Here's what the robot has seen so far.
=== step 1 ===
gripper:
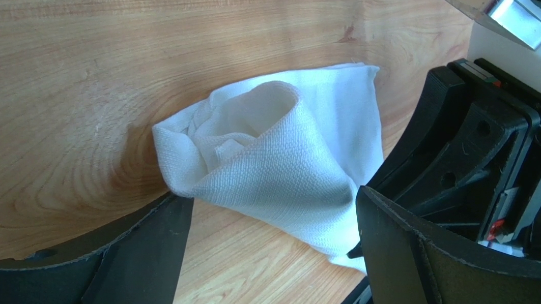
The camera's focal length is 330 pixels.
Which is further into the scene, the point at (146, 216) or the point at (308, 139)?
point at (308, 139)
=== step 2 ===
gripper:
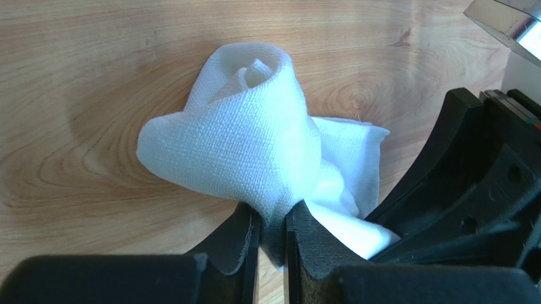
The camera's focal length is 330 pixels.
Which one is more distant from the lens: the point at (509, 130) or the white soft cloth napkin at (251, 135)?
point at (509, 130)
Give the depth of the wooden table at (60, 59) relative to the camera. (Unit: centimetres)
11.2
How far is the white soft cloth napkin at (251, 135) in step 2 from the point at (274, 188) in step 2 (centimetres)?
2.0
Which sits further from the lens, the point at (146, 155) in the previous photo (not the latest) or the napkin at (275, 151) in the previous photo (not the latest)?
point at (146, 155) in the previous photo (not the latest)
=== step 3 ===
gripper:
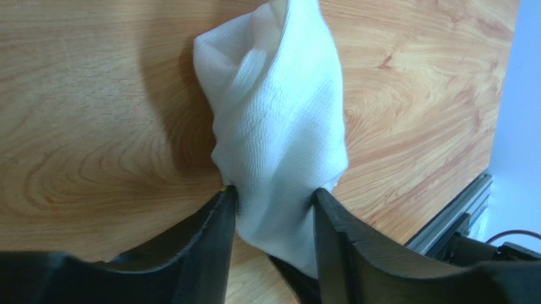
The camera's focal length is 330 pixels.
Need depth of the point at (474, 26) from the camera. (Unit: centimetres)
41.5
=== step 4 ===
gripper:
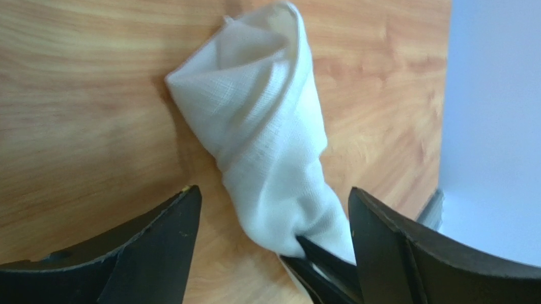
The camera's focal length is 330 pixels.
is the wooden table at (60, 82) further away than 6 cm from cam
yes
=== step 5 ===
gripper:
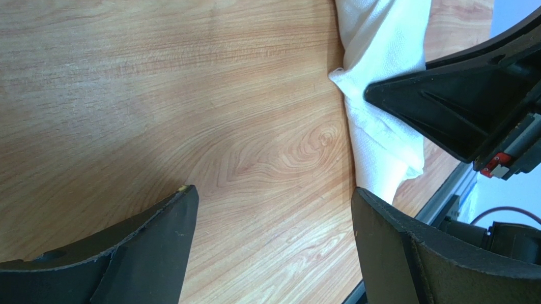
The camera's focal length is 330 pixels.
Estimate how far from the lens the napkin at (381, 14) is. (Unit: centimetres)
19.9
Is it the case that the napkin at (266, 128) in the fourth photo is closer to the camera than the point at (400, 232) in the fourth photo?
no
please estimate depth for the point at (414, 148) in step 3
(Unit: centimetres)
34.3
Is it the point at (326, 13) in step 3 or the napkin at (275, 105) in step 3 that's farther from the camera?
point at (326, 13) in step 3
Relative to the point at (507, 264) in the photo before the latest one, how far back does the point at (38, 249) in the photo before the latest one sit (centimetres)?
4.3
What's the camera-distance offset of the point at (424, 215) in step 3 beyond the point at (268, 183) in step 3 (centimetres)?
27.8
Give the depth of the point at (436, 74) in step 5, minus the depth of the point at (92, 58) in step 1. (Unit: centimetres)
7.3
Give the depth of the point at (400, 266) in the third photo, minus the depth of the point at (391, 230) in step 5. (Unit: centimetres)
-2.8
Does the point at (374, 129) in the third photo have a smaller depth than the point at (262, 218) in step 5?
no
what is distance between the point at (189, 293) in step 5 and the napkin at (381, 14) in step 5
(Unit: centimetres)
19.2
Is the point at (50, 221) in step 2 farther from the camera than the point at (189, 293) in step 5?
no
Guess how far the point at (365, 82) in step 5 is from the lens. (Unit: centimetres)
22.7
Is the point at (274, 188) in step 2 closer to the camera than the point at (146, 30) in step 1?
yes
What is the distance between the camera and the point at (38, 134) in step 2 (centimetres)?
11.2
